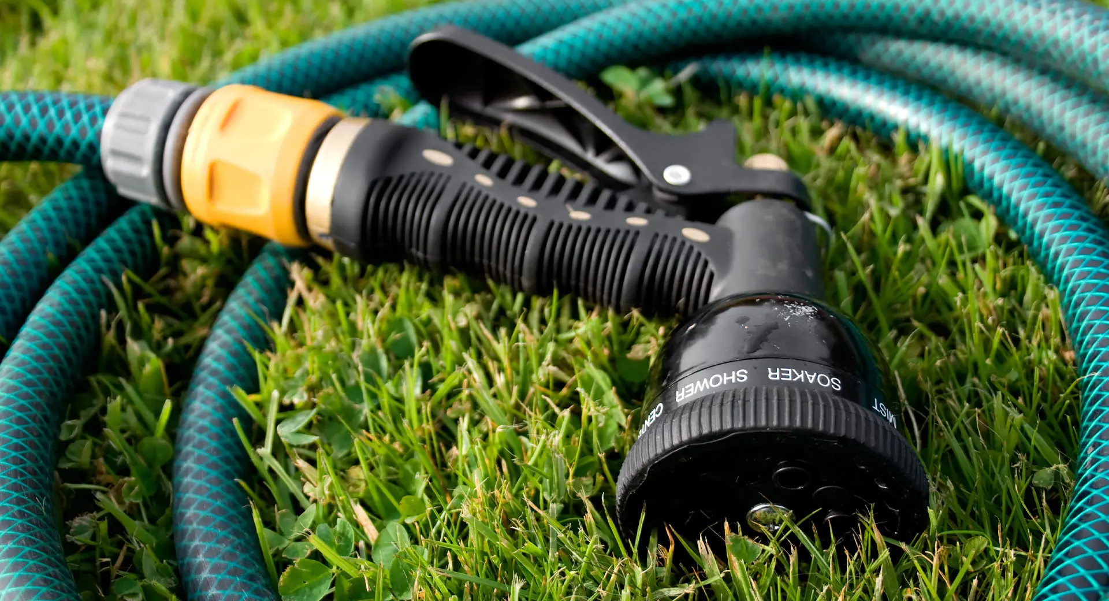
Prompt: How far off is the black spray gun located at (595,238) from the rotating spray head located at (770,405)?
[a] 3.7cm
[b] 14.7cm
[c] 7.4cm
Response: c

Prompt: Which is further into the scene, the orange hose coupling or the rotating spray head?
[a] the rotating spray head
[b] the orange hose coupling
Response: b

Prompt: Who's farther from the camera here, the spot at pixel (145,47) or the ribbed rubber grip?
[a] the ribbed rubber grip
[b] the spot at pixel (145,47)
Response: b

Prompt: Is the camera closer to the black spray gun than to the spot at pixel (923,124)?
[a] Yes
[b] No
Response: a

